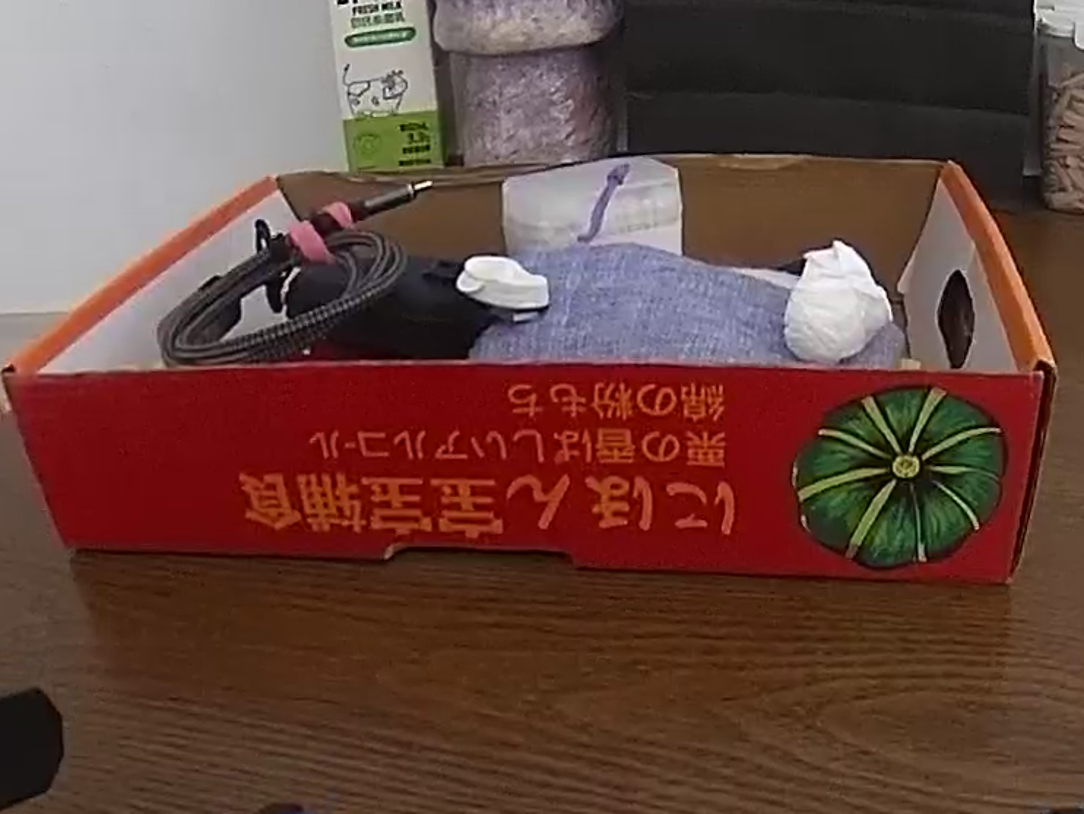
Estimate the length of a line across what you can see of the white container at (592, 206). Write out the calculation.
True size ≈ 6.9 cm
Edges: (502, 217), (682, 201)
Apparent size = sqrt((682 - 502)^2 + (217 - 201)^2) = 181 px
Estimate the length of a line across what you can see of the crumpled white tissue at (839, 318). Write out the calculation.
True size ≈ 3.3 cm
Edges: (798, 276), (870, 349)
Apparent size = sqrt((870 - 798)^2 + (349 - 276)^2) = 103 px
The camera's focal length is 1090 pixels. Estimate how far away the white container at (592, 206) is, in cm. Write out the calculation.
Depth = focal length * true size / apparent size = 1090 * 6.9 / 181 = 41.6 cm
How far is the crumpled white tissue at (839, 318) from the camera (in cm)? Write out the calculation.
Depth = focal length * true size / apparent size = 1090 * 3.3 / 103 = 34.9 cm
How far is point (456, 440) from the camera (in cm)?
30.5
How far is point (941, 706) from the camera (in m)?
0.280
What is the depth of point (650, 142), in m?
0.675
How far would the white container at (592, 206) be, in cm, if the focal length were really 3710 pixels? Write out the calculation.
Depth = focal length * true size / apparent size = 3710 * 6.9 / 181 = 141.4 cm
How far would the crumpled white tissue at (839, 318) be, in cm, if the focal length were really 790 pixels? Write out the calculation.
Depth = focal length * true size / apparent size = 790 * 3.3 / 103 = 25.3 cm
